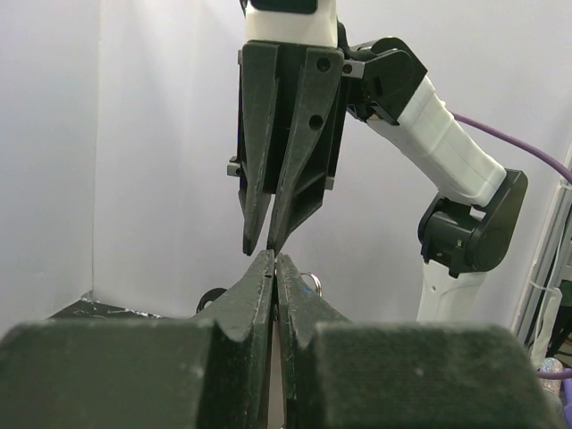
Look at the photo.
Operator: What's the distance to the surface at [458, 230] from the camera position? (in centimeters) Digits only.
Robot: 42
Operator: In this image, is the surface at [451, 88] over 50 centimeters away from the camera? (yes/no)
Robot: Yes.
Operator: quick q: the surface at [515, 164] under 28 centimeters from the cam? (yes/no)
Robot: No.
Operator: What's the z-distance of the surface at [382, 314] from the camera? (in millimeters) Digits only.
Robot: 810
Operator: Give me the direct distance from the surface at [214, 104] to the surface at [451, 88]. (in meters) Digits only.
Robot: 0.49
